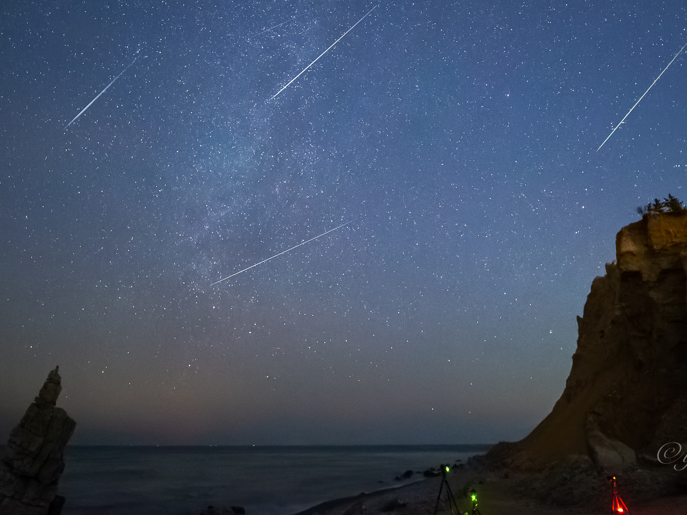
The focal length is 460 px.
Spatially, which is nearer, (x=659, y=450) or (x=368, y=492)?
(x=659, y=450)

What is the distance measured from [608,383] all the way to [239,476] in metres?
62.3

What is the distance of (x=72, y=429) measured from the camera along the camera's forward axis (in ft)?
77.8

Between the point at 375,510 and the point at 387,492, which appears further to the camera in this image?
the point at 387,492

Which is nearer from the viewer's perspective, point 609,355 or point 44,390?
point 44,390

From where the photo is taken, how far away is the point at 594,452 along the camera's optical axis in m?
23.9

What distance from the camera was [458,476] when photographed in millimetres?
35174

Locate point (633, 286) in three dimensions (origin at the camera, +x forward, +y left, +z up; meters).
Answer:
(28.17, -18.10, -1.79)

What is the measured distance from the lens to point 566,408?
31530 millimetres

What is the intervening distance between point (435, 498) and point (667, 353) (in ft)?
50.9

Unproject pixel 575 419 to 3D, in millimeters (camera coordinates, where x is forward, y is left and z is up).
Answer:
(28463, -14578, -10148)

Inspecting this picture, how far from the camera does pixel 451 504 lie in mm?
21570

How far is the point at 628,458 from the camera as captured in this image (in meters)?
22.8

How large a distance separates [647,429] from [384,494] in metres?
21.5

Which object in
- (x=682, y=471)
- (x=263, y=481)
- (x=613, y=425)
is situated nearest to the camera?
(x=682, y=471)

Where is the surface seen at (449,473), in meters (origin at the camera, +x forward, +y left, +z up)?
(41.50, -9.67, -19.64)

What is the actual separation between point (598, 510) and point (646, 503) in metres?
1.61

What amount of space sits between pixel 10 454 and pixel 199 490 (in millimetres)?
37439

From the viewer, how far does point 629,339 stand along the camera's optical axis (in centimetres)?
2813

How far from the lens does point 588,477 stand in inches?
775

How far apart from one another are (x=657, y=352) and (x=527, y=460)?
1041 centimetres

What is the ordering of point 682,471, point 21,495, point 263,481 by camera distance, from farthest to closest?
point 263,481 → point 21,495 → point 682,471

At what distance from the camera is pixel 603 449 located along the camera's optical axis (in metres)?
23.9
